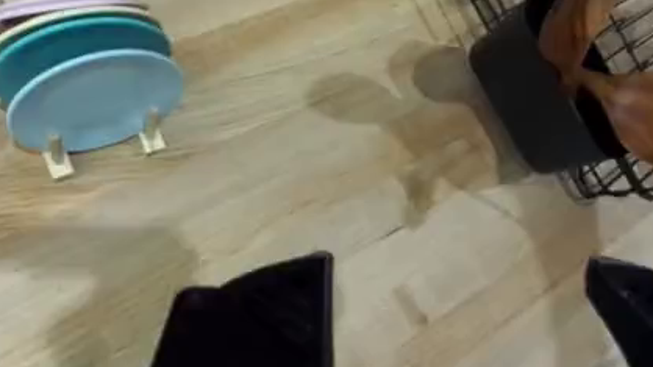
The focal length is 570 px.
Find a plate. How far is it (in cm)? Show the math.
Location: (86, 103)
Opposite edges: (9, 129), (179, 72)
Apparent span = √((179 - 9)² + (129 - 72)²) = 179 px
Actual span ≈ 11.0 cm
Distance = focal length · actual span / apparent span = 570 · 11.0 / 179 = 35.0 cm
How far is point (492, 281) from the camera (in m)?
0.557
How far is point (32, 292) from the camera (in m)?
0.401
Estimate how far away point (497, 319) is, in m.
0.551
